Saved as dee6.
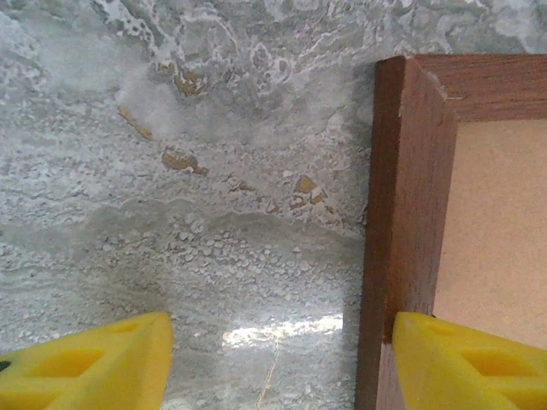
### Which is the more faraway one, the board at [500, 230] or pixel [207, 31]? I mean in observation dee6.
The board at [500, 230]

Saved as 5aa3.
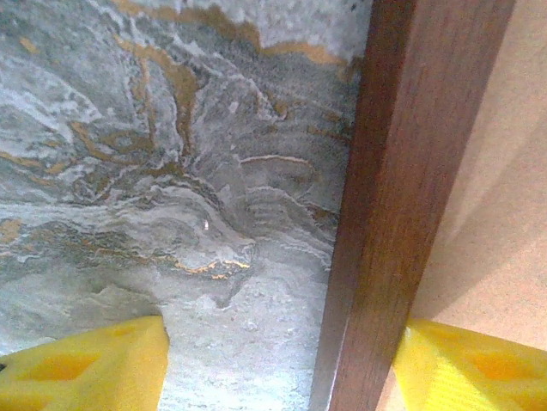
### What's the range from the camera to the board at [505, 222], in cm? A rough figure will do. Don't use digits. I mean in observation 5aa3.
Eight centimetres

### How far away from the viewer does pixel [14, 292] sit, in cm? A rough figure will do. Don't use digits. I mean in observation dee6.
Nine centimetres

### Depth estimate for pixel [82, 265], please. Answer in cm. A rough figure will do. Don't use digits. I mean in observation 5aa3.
Eight centimetres

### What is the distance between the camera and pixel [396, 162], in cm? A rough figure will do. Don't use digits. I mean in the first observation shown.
Eight centimetres

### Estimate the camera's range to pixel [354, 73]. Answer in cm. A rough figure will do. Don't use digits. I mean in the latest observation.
Six centimetres

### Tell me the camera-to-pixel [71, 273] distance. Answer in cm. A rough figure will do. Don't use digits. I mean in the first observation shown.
Nine centimetres

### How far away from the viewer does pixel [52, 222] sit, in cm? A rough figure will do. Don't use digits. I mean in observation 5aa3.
Seven centimetres

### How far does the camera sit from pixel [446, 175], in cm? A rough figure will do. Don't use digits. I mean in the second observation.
Six centimetres

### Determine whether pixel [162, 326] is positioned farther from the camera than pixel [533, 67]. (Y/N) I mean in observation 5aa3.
Y

